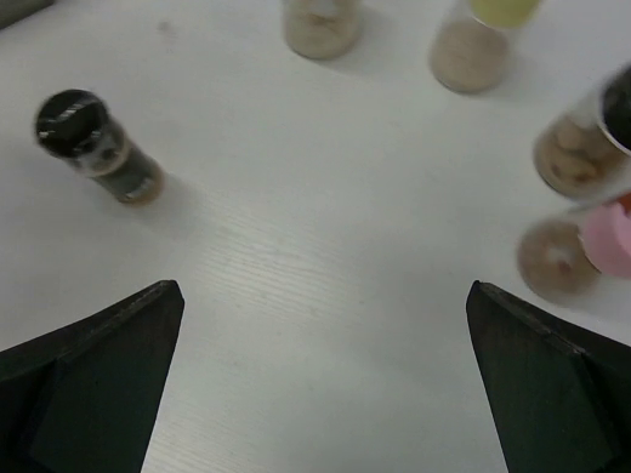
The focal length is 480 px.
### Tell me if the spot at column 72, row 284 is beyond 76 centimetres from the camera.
Nope

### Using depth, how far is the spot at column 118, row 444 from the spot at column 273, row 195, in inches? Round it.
10

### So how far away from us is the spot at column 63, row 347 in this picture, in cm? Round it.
9

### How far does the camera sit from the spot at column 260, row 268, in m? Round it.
0.34

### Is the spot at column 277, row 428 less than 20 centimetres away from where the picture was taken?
Nope

